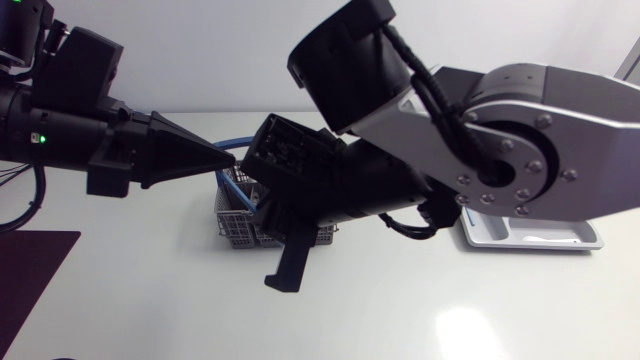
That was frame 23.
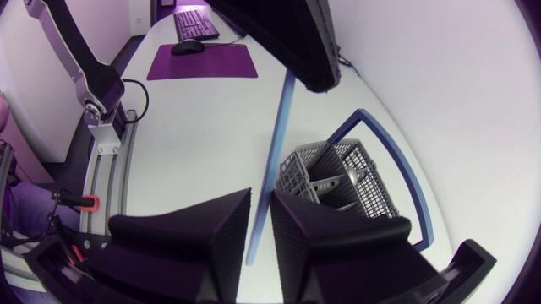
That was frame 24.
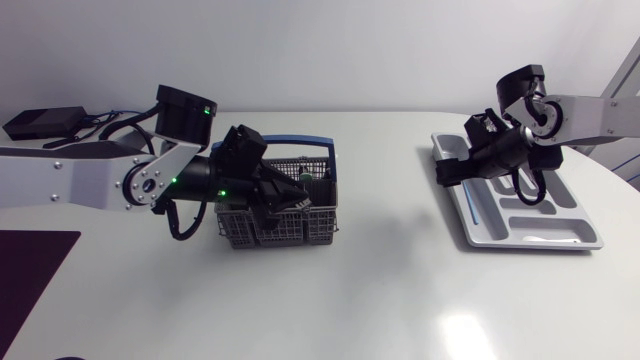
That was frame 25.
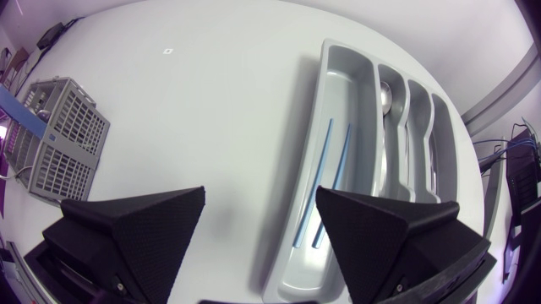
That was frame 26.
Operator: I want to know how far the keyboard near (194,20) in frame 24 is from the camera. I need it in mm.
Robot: around 766 mm
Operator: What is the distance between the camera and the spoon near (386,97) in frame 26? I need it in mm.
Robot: around 264 mm
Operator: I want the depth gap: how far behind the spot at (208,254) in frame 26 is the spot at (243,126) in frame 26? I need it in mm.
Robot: around 65 mm
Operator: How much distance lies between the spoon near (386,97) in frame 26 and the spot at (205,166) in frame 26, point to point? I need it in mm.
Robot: around 295 mm
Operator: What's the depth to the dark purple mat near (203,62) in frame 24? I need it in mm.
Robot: around 581 mm
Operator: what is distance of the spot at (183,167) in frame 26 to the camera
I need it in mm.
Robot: around 223 mm
